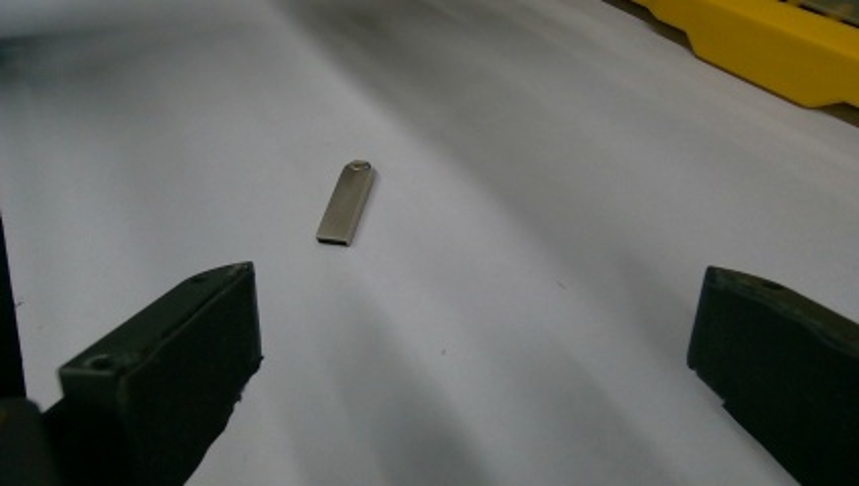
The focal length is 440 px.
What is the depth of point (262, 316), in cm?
14.8
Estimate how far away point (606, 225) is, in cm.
15.1
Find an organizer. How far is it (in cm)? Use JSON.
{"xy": [768, 47], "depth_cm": 16.8}
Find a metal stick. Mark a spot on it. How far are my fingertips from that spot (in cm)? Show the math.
Where the fingertips would meet: at (463, 268), depth ≈ 11.2 cm
Metal stick: at (345, 203), depth ≈ 16.8 cm
Forward = object depth − fingertip depth = 16.8 − 11.2 = 5.6 cm
Right of the fingertips ≈ -4.1 cm
Down from the fingertips ≈ -2.1 cm
Straight-line distance = √(forward² + right² + down²) = √(5.6² + (-4.1)² + (-2.1)²) = 7.3 cm
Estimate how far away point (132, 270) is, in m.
0.17
